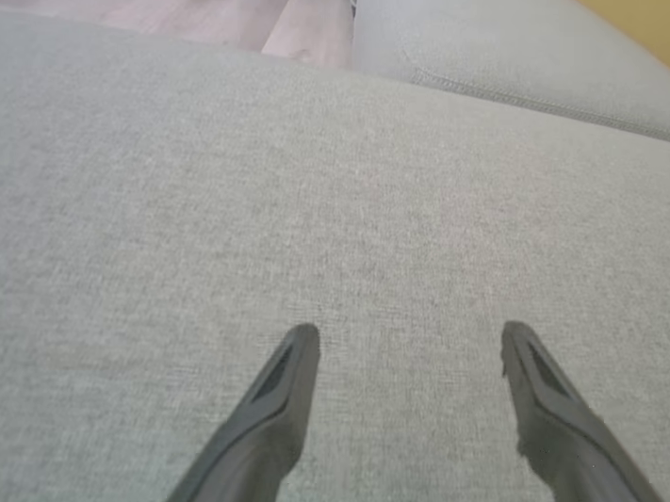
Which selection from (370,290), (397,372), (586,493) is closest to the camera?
(586,493)

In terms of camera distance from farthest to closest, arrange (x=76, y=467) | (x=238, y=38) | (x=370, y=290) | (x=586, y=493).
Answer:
(x=238, y=38) → (x=370, y=290) → (x=76, y=467) → (x=586, y=493)

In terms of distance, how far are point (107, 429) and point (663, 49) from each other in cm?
115.6

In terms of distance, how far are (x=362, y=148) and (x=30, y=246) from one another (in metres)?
0.16

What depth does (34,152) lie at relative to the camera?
223mm

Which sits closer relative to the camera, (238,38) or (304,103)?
(304,103)

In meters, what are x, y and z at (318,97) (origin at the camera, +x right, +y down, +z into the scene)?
(-0.009, -0.097, 0.310)

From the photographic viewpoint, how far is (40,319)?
0.16m

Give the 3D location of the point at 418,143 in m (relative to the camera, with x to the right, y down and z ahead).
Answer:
(0.050, -0.063, 0.276)

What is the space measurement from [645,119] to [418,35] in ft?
1.04

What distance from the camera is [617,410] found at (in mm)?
150

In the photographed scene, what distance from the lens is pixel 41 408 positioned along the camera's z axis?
0.447 ft

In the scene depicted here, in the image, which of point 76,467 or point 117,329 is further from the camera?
point 117,329

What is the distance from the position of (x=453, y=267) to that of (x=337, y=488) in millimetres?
104

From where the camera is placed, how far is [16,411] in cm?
13.5

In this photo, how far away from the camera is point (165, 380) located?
145 millimetres

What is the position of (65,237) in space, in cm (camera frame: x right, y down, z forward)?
(-9.7, -0.4, 18.4)

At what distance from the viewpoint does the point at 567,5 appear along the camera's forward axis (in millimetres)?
981

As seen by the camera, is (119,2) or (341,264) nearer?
(341,264)

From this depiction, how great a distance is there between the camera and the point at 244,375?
0.15 meters

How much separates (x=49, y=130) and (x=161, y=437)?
6.72 inches

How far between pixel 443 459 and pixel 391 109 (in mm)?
238

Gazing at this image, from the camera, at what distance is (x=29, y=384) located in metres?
0.14
